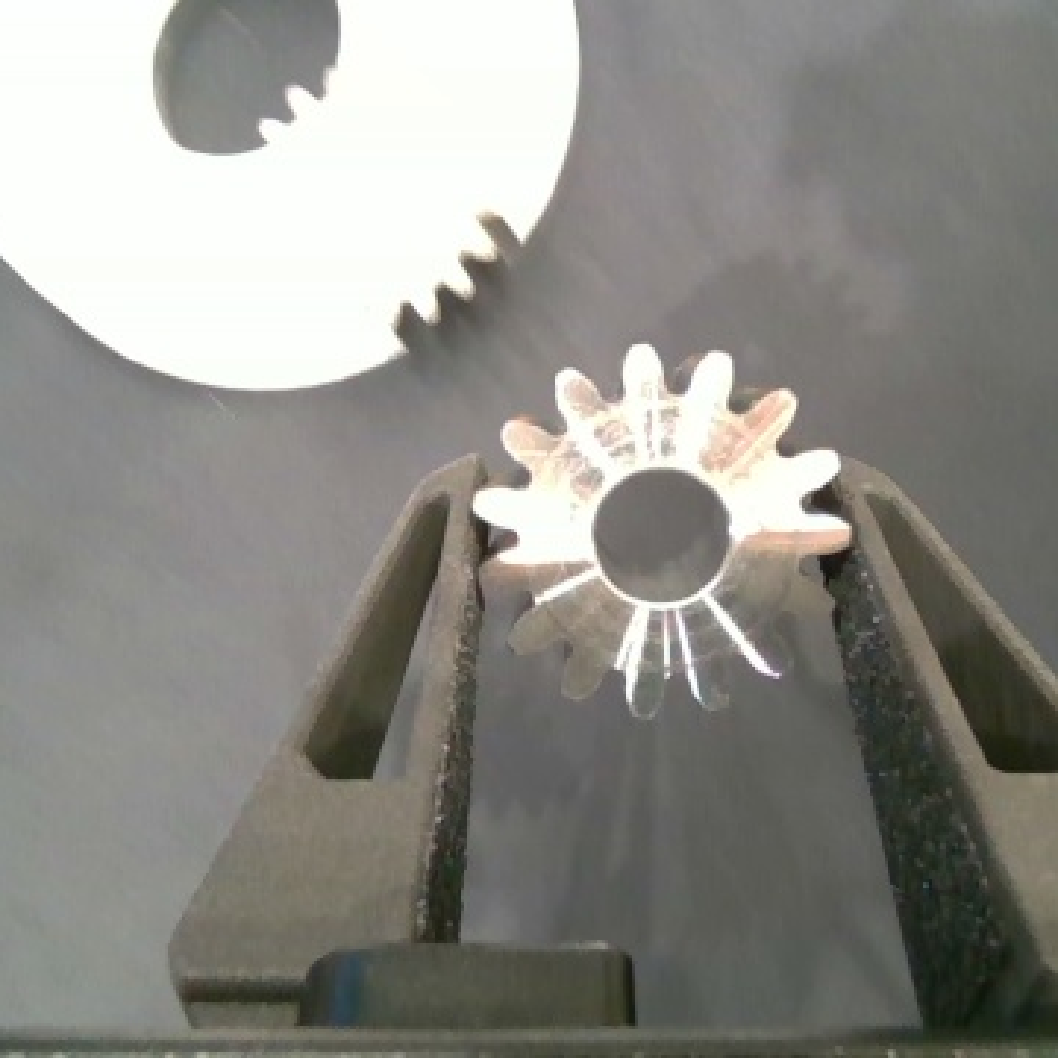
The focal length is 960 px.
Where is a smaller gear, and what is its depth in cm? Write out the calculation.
Location: (648, 430)
Opposite edges: (489, 564), (803, 501)
Size in pixels = √((803 - 489)² + (564 - 501)²) = 320 px
Physical size ≈ 3.5 cm
Distance = focal length · physical size / size in pixels = 960 · 3.5 / 320 = 10.5 cm
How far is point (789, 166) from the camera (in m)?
0.204
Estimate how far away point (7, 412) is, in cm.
22.0
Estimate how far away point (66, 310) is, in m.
0.209
